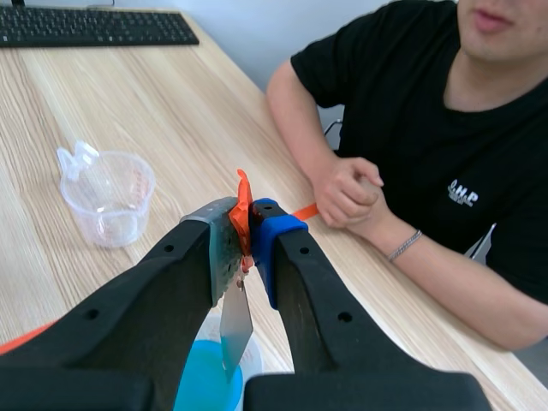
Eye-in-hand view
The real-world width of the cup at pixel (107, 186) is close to 8.8 centimetres.
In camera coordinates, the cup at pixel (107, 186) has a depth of 41.3 centimetres.
